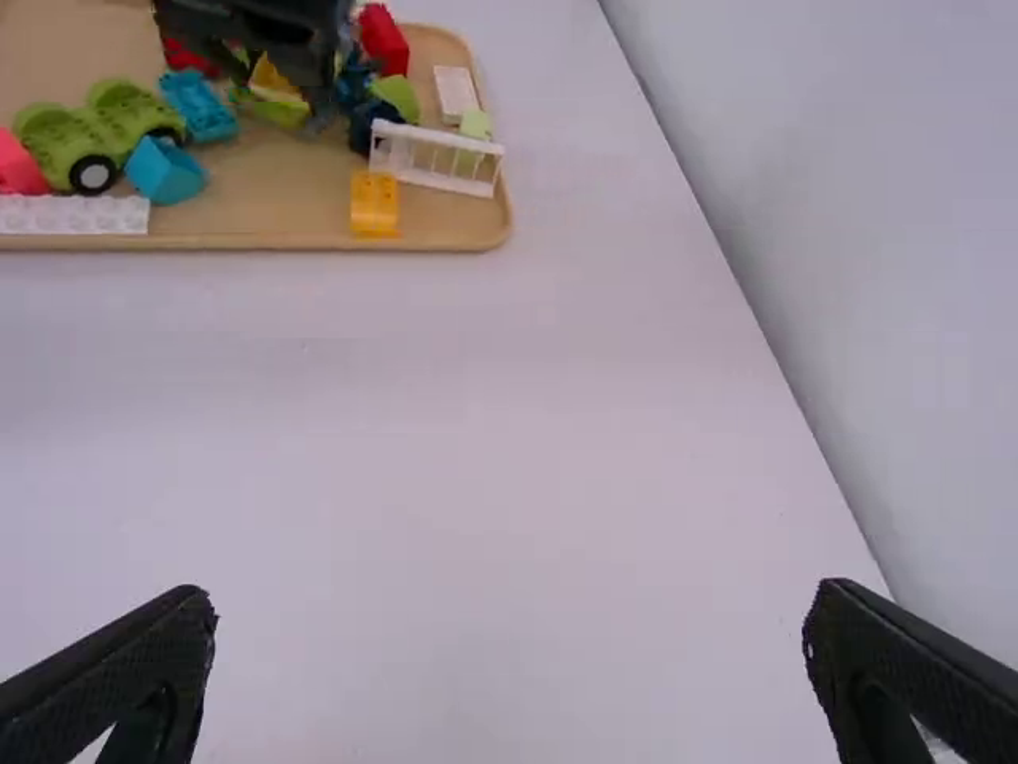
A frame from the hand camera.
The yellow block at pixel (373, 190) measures 3.1 cm across.
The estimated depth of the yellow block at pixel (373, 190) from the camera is 43.9 cm.
